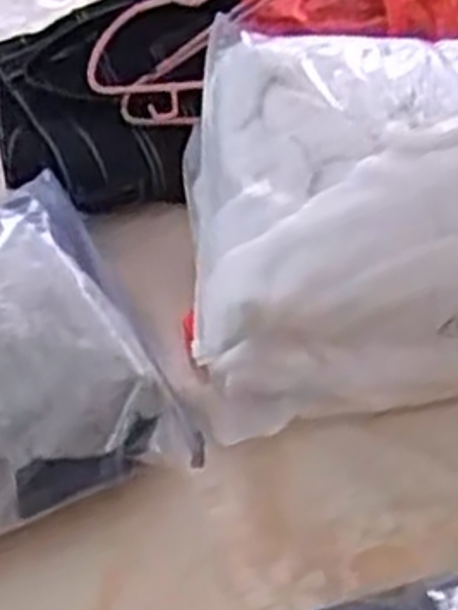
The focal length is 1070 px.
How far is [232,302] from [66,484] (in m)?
0.17

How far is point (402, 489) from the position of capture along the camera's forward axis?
0.81 metres

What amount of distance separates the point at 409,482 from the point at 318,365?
116 mm

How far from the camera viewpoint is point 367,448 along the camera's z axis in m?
0.82

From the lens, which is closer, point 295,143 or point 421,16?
point 295,143

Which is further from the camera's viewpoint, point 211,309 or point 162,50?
point 162,50

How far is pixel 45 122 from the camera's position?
94.7 cm

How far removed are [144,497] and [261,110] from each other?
307mm

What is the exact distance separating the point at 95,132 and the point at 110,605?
0.41 meters

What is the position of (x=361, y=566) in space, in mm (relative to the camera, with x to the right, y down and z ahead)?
(98, 195, 791)

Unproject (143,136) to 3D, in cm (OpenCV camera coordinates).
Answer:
(-7.4, -14.6, 94.5)

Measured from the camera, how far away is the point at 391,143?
0.79m

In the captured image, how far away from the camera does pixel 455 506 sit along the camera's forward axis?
806 mm

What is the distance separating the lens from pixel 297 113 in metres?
0.81

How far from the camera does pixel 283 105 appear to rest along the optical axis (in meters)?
0.82

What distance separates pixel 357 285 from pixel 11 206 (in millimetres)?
296

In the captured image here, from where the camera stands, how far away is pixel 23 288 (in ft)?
2.66

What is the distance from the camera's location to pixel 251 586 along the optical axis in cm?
78.6

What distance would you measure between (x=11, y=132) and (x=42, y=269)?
18.5 cm

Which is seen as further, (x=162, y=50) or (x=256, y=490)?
(x=162, y=50)

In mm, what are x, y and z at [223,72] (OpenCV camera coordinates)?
(-4, -187, 876)
